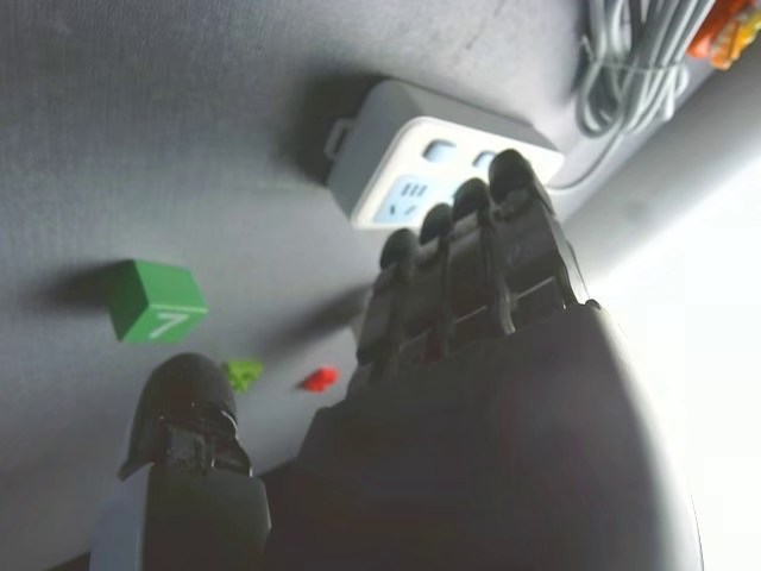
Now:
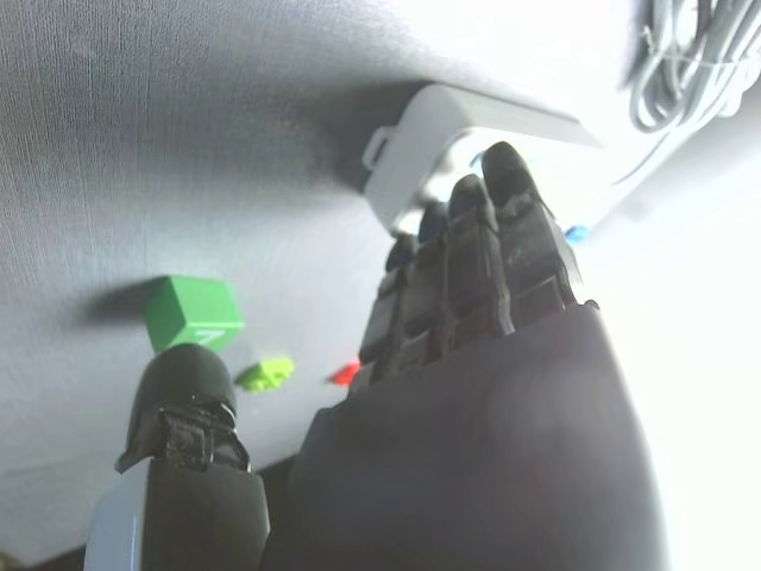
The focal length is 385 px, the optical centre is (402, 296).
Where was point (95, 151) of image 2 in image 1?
[64, 126]
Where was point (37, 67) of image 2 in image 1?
[12, 39]
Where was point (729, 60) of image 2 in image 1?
[659, 66]
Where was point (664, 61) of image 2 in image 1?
[603, 68]
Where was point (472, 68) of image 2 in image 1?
[426, 67]
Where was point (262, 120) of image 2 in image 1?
[227, 105]
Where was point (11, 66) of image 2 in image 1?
out of view
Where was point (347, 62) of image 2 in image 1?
[307, 53]
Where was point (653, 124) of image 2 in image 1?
[598, 129]
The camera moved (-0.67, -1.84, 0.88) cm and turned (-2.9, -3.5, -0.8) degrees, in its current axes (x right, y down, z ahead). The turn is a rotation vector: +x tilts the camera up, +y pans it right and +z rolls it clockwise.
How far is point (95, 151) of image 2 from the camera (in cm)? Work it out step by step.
In image 1: (64, 126)
Lens distortion: small
Corrected for the turn = (64, 126) rotated by (2.9, 3.5, 0.8) degrees = (99, 107)
Shift in y = 107 - 151 = -44 px
Pixels from centre = 107 - 296 = -189 px
Depth = (focal length * move down - pixels from centre * move ahead) / shift = (385 * (-1.84) - (-189) * 0.88) / (-44) = (-708.4 - (-166.32)) / (-44) = -542.08 / (-44) = 12.3 cm
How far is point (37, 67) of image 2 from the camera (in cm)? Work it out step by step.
In image 1: (12, 39)
Lens distortion: too large to triangulate
Depth by eye: about 9.3 cm
